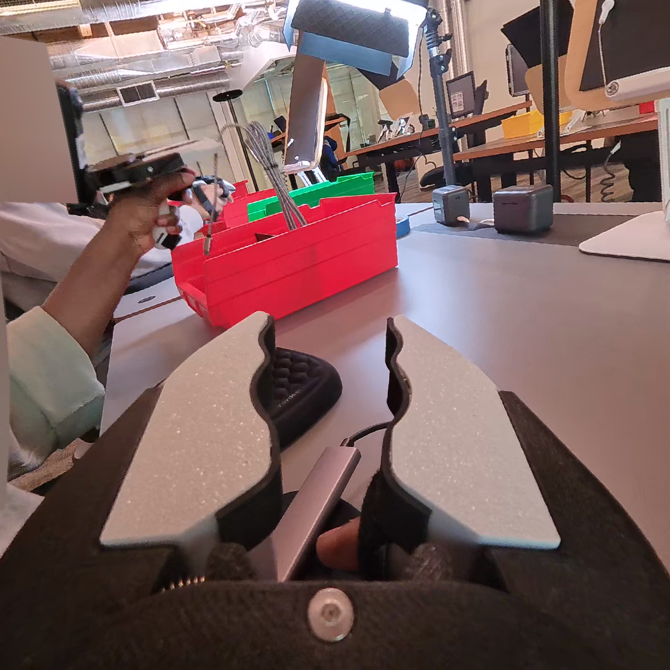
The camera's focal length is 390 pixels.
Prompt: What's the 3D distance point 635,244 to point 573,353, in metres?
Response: 0.239 m

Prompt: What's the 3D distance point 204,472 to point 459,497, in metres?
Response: 0.046 m

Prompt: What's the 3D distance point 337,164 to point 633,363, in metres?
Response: 4.148 m

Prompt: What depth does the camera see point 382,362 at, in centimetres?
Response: 35.1 cm

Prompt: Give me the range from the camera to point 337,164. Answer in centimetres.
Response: 403.1 cm

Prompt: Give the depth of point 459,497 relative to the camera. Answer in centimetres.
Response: 6.9 cm

